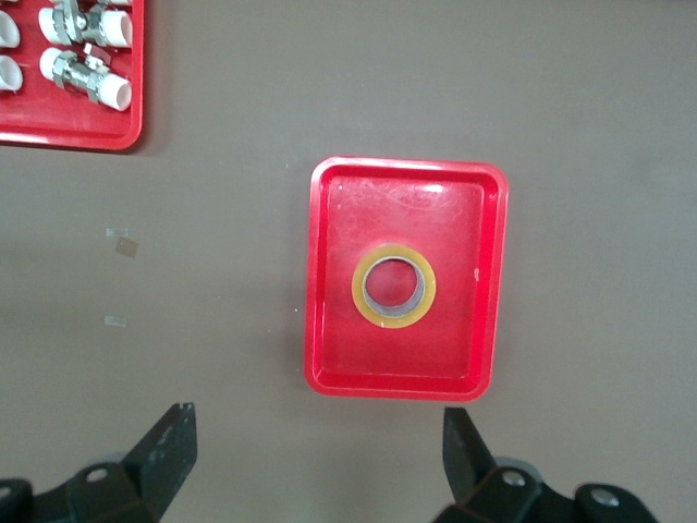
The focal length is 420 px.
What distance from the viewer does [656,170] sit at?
0.579 meters

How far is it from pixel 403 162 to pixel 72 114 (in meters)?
0.461

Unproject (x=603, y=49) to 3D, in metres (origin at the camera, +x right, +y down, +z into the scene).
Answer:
(0.340, -0.287, 0.561)

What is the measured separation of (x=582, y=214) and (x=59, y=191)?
740 millimetres

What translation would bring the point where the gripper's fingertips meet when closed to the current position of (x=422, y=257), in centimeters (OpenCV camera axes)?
(10.3, -6.7, 38.6)

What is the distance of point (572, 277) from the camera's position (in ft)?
1.965

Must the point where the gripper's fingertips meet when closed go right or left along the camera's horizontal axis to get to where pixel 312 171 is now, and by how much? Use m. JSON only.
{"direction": "left", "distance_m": 0.044}

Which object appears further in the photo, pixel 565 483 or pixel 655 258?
pixel 565 483

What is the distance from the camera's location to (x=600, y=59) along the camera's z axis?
56.3cm

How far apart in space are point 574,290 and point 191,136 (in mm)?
583

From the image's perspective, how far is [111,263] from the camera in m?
0.605

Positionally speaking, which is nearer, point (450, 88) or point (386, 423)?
point (450, 88)

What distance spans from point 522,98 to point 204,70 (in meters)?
0.435

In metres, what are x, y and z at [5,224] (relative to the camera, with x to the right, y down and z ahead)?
(-0.497, -0.055, 0.601)

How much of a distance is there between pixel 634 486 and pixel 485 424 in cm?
25.1

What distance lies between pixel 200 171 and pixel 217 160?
28 mm

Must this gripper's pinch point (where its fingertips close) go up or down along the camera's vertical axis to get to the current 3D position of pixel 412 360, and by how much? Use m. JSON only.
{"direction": "down", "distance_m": 0.082}

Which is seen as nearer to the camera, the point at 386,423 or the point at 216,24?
the point at 216,24

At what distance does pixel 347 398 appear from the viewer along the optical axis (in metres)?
0.625

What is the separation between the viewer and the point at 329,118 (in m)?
0.577

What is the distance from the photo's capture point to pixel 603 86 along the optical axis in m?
0.567

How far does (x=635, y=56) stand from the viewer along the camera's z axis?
0.562 m

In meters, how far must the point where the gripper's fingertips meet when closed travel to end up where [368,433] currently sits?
0.508

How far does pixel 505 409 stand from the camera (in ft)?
2.046

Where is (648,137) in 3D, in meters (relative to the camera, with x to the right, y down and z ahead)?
(0.409, -0.172, 0.574)
